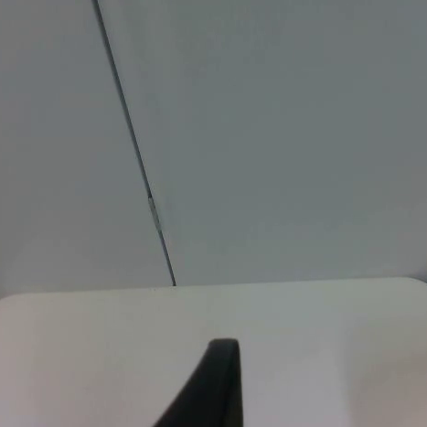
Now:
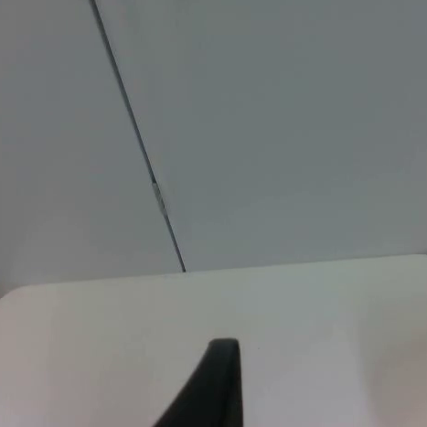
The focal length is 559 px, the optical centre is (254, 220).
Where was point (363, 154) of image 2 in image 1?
[353, 178]
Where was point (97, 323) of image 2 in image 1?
[88, 333]
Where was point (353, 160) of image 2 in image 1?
[344, 183]
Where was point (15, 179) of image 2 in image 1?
[15, 189]
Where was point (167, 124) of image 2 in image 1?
[167, 142]
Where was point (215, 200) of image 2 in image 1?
[209, 217]
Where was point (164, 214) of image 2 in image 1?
[158, 228]
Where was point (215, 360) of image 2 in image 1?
on the gripper
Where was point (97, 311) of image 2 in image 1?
[88, 321]
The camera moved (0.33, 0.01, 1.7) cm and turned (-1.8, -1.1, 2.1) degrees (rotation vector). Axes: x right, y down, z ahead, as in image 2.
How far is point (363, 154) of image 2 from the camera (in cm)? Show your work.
In image 1: (353, 178)
Lens distortion: small
Corrected for the turn = (353, 178) rotated by (1.8, 1.1, -2.1) degrees = (362, 156)
Disparity in y = 156 - 154 = 2 px, too small to triangulate
Depth ≈ 49.7 cm
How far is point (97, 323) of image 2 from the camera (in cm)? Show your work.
In image 1: (88, 333)
Lens distortion: small
Corrected for the turn = (88, 333) rotated by (1.8, 1.1, -2.1) degrees = (104, 320)
Disparity in x = 104 - 97 = 7 px, too small to triangulate
Depth ≈ 59.6 cm
